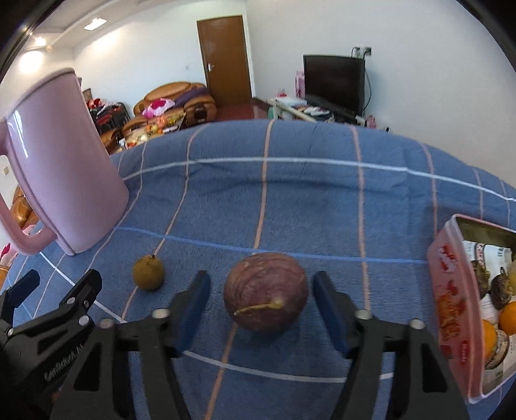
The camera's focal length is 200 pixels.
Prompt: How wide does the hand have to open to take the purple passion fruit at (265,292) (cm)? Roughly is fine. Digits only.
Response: 5

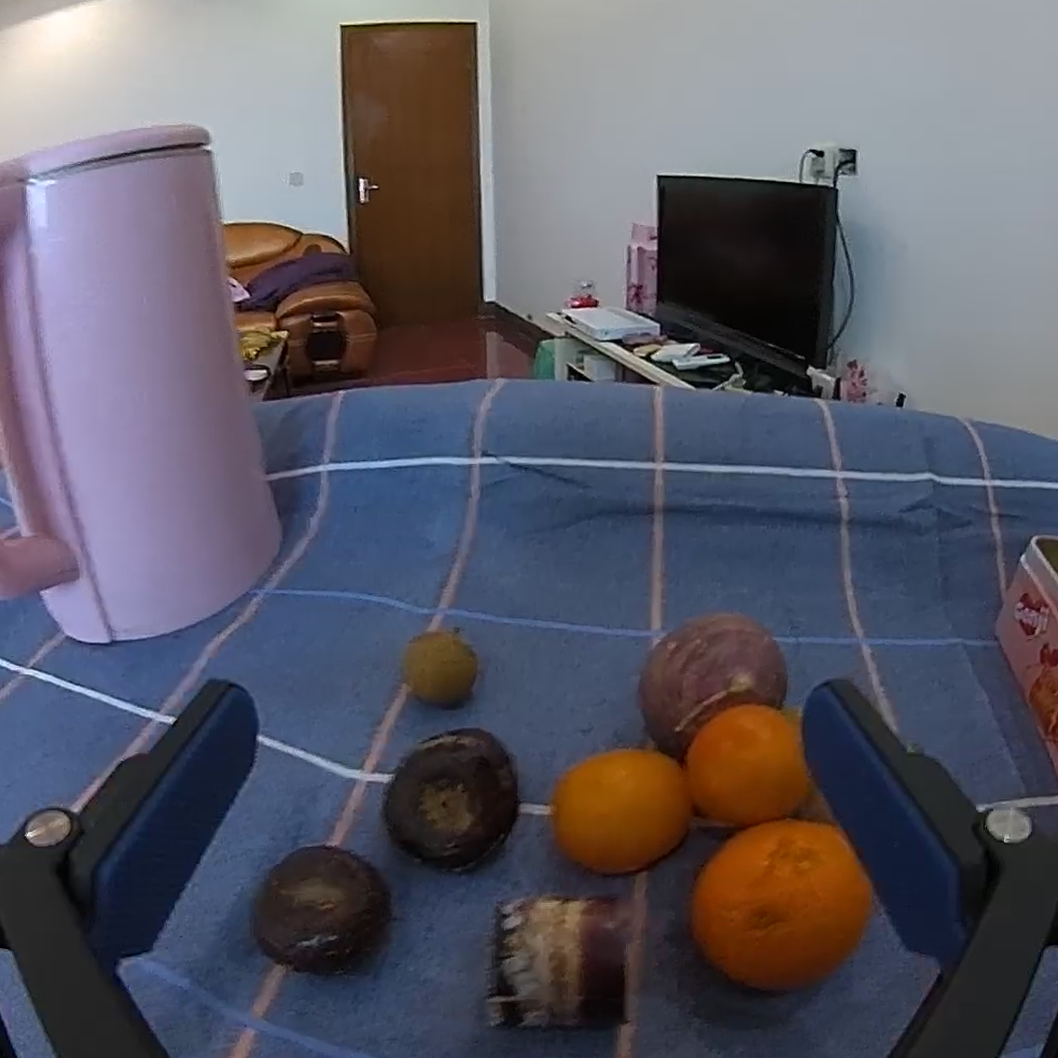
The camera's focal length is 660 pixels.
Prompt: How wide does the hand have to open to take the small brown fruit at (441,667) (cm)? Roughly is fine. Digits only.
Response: 3

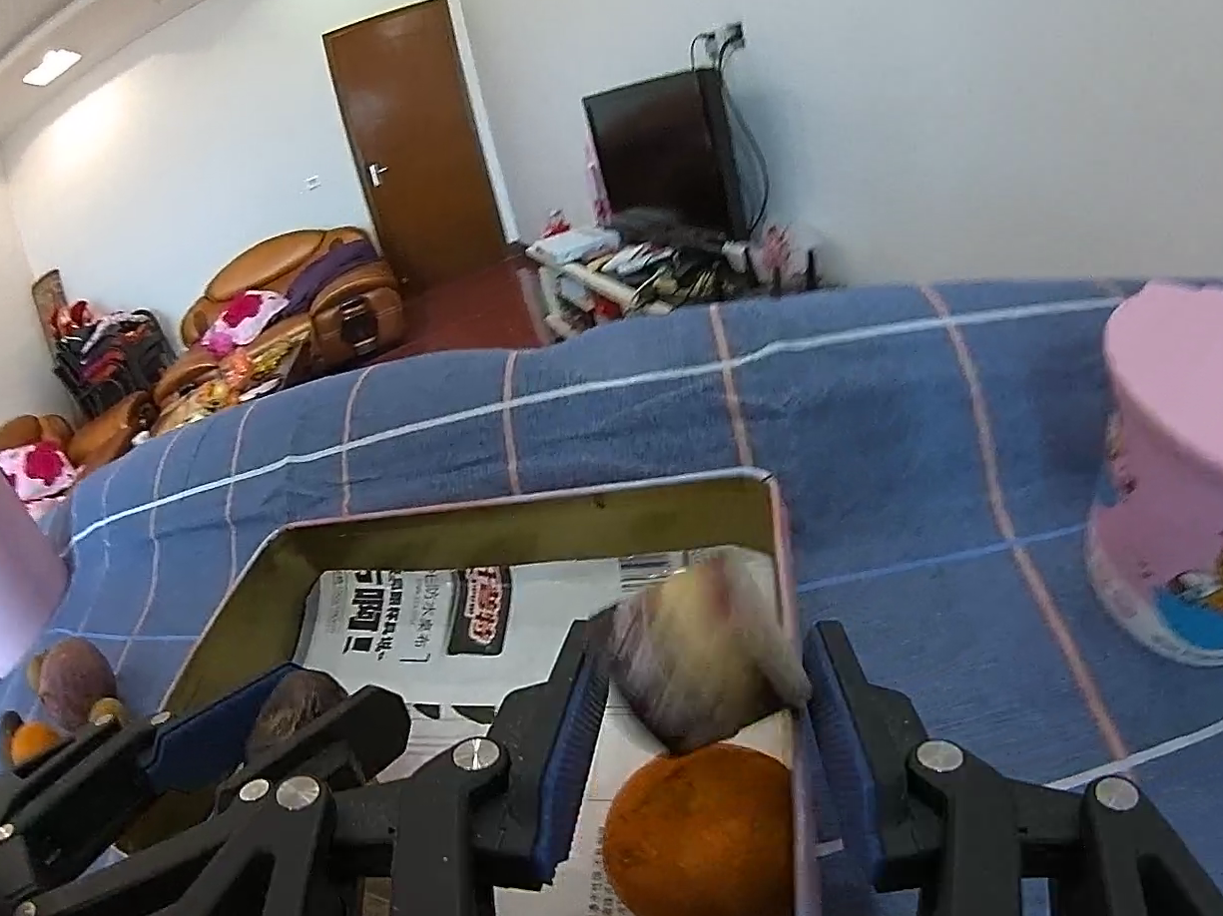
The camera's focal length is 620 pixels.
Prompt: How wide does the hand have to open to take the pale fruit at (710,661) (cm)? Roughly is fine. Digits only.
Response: 3

